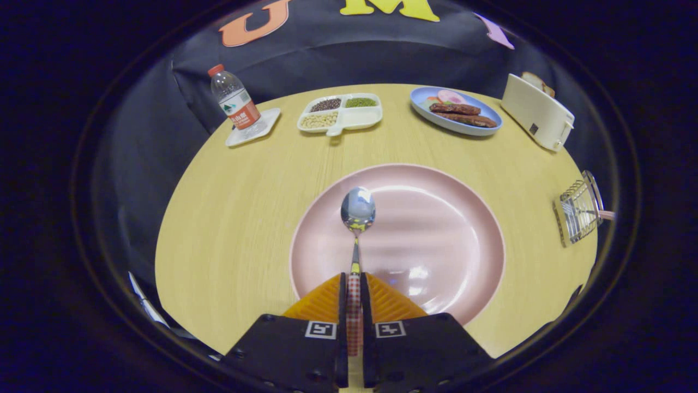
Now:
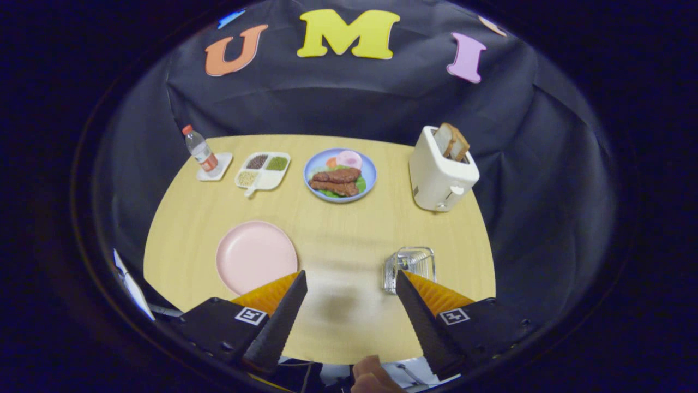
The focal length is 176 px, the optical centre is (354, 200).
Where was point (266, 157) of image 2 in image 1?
[338, 100]
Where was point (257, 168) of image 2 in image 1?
[332, 108]
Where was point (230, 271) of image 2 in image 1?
hidden
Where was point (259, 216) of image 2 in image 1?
[370, 163]
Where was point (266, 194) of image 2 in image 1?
[363, 135]
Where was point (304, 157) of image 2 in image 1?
[392, 99]
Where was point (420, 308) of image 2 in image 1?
on the gripper
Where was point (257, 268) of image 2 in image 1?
[410, 263]
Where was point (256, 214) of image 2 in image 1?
[360, 161]
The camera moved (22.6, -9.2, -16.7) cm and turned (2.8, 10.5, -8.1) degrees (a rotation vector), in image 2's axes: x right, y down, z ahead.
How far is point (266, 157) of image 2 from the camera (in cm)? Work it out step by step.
Match in image 1: (338, 100)
Lens distortion: too large to triangulate
Depth ≈ 50.6 cm
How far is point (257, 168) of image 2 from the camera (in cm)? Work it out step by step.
Match in image 1: (332, 108)
Lens distortion: too large to triangulate
Depth ≈ 47.6 cm
